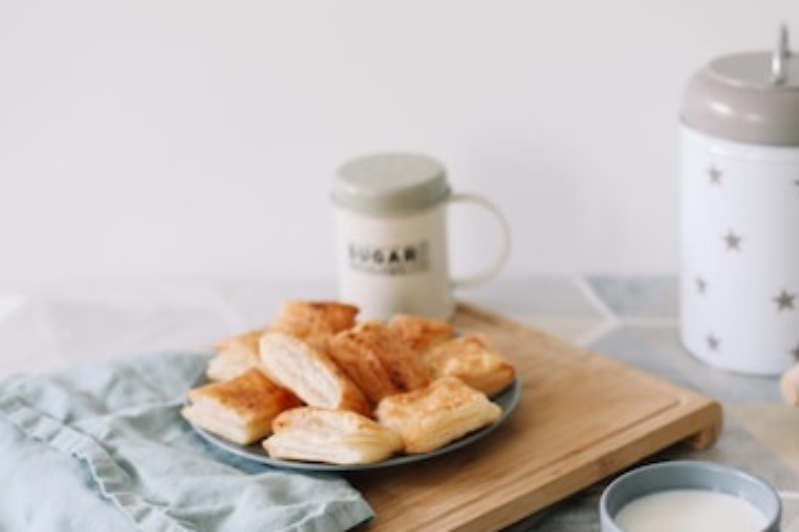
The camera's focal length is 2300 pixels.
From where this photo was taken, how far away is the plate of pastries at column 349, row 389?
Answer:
123.2 cm
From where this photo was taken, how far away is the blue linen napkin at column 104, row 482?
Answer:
119.0 cm
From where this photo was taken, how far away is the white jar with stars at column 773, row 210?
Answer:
133.4 cm
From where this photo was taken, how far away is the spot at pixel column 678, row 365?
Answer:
140.4 cm
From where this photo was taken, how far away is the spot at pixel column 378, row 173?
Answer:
139.6 cm
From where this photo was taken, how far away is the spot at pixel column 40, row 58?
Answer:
149.4 cm
